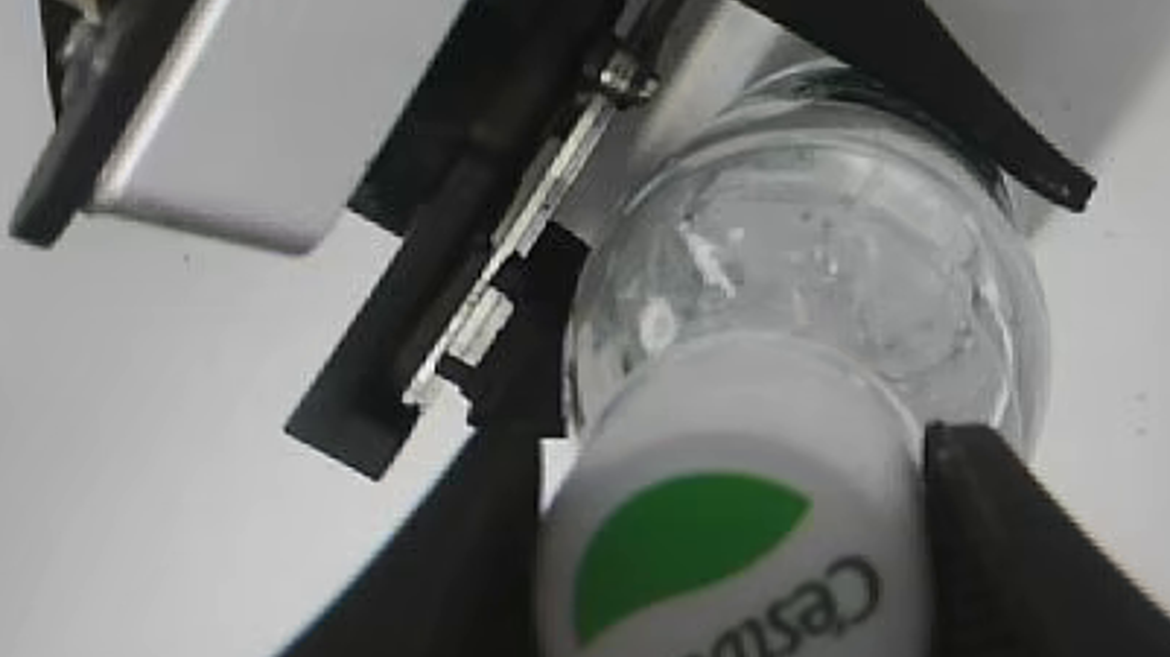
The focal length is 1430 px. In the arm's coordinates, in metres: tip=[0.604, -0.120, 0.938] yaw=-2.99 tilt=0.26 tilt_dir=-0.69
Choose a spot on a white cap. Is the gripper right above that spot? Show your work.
White cap: at (730, 600)
Spot straight below the gripper: (737, 543)
Offset right in the image ≈ 0.001 m
Offset up in the image ≈ 0.003 m
Image right, in the arm's axes = (cos(yaw), sin(yaw)) = (cos(-2.99), sin(-2.99)) = (-0.989, -0.151)
Image up, in the arm's axes = (-sin(yaw), cos(yaw)) = (0.151, -0.989)
Move = offset right * image right + offset up * image up = 0.001 * (-0.989, -0.151) + 0.003 * (0.151, -0.989) = (-0.001, -0.003) m
Goal = tip + move = (0.604, -0.120) + (-0.001, -0.003) = (0.603, -0.123) m
Distance to move = sqrt((-0.001)^2 + (-0.003)^2) = 0.003 m
Lined up (within 0.02 m)? 0.003 < 0.02, so yes
